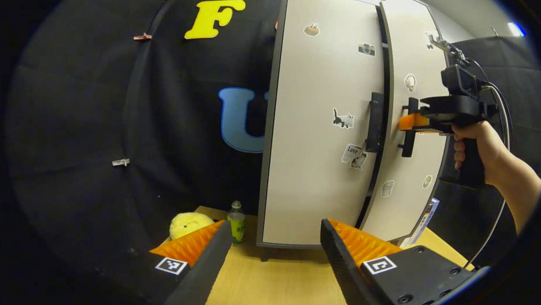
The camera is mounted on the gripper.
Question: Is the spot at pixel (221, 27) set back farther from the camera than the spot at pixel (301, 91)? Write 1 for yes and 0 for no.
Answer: 1

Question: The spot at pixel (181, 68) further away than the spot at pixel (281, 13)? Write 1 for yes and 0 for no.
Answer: 1

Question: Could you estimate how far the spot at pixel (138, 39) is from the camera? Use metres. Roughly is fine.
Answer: Looks like 0.54 meters.

